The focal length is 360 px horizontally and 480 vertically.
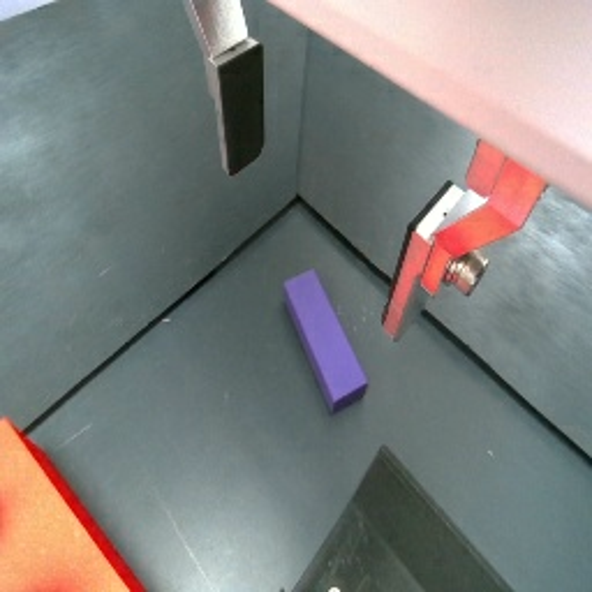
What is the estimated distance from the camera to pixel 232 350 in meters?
0.330

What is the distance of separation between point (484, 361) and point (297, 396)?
0.172 meters

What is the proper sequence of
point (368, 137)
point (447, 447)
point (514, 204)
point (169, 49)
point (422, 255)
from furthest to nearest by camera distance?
1. point (368, 137)
2. point (169, 49)
3. point (447, 447)
4. point (422, 255)
5. point (514, 204)

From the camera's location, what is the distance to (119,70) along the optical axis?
31.2cm

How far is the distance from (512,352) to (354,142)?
0.211 metres

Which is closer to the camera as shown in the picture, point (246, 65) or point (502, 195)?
point (502, 195)

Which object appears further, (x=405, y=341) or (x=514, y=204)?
(x=405, y=341)

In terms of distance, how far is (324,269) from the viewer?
375 mm

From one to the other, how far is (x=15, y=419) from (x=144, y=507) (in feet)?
0.392

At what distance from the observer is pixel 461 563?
0.225m

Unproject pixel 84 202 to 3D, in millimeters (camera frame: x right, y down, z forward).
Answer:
(-172, -61, 302)

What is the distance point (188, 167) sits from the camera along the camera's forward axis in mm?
346

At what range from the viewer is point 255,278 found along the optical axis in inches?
14.50

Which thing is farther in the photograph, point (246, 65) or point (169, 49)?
point (169, 49)

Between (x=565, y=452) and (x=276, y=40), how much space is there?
39.7 cm

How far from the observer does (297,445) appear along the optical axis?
290 mm

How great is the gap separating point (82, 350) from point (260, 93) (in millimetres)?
238

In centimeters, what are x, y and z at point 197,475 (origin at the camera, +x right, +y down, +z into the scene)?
(-7.0, 10.2, 27.9)

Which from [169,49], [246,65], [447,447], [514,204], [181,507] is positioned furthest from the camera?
[169,49]

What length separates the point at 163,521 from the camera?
0.263m

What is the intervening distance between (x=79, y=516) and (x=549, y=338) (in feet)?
1.175

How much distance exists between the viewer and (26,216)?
0.282 meters

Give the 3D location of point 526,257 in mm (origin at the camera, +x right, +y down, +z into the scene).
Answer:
(199, -26, 301)
